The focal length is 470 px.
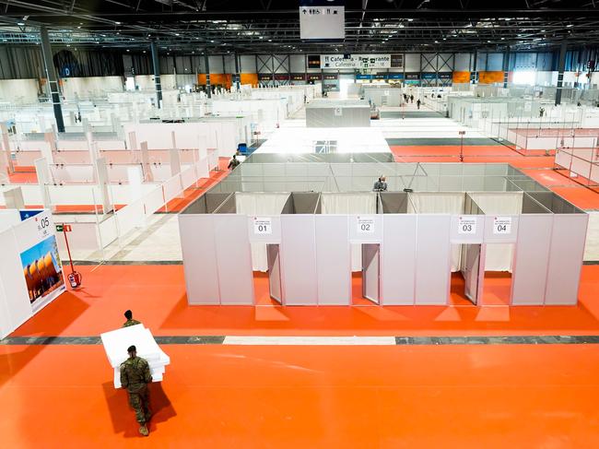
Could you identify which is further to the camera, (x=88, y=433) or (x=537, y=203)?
(x=537, y=203)

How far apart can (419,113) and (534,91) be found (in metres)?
12.1

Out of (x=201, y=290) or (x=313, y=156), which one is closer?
(x=201, y=290)

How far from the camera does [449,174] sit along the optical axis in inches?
576

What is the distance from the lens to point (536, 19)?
2783cm

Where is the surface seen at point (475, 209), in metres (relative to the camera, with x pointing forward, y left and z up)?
(11.52, -4.31, 0.36)

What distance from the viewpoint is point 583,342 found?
882 centimetres

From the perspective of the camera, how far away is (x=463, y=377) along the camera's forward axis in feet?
25.9

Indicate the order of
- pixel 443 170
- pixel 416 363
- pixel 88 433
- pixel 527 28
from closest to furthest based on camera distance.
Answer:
pixel 88 433, pixel 416 363, pixel 443 170, pixel 527 28

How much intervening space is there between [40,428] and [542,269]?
32.0 ft

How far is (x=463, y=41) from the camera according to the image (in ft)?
148

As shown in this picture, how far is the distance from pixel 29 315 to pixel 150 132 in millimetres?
18349

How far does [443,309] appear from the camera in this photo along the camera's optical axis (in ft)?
33.3

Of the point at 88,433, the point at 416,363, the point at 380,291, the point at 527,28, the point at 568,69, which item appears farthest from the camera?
the point at 568,69

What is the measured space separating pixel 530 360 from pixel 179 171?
52.2 ft

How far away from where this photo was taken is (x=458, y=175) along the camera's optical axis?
1440 centimetres

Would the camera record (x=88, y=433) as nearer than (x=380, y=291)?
Yes

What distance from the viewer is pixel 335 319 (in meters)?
9.89

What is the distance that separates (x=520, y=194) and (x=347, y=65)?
37932 millimetres

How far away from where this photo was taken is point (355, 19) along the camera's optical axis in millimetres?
24641

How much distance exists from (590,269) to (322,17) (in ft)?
33.3

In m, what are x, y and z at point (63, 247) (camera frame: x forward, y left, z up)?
(13.60, 6.85, -0.67)

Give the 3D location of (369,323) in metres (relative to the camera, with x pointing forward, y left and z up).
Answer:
(9.70, -1.46, -2.04)
